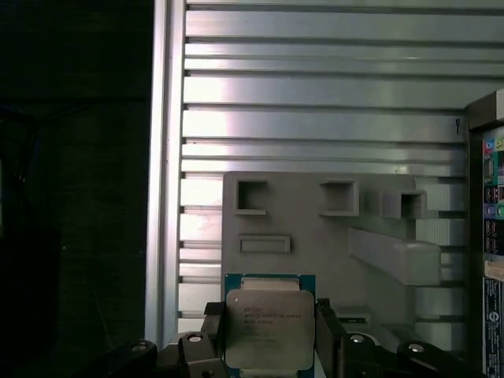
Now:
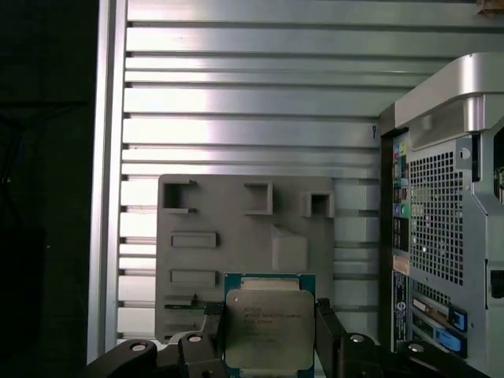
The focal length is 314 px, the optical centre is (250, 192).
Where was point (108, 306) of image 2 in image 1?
[166, 317]
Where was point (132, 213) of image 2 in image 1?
[192, 214]
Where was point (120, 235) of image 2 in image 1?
[179, 239]
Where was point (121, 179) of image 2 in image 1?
[180, 177]
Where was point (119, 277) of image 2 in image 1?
[179, 285]
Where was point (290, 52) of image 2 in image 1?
[366, 38]
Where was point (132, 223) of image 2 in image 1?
[192, 225]
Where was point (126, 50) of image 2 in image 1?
[185, 35]
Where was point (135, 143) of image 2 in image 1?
[195, 137]
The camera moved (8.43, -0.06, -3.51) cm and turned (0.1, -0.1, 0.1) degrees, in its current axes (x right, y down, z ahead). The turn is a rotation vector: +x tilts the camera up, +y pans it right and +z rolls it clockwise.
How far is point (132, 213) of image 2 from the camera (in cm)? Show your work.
Match in image 1: (192, 214)
Lens distortion: small
Without the rotation = (192, 214) rotated by (-0.1, 0.1, -0.1) degrees = (193, 215)
Shift in x = 193 − 132 = 61 px
Pixels from centre = 193 − 250 = -57 px
Depth = (focal length × move right − pixels from centre × move ahead) / shift = (314 × 8.43 − (-57) × (-3.51)) / 61 = (2647.02 − 200.07) / 61 = 2446.95 / 61 = 40.1 cm
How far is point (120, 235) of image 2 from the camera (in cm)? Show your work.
Match in image 1: (179, 239)
Lens distortion: small
Without the rotation = (179, 239) rotated by (-0.1, 0.1, -0.1) degrees = (180, 240)
Shift in x = 180 − 120 = 60 px
Pixels from centre = 180 − 250 = -70 px
Depth = (focal length × move right − pixels from centre × move ahead) / shift = (314 × 8.43 − (-70) × (-3.51)) / 60 = (2647.02 − 245.7) / 60 = 2401.32 / 60 = 40.0 cm
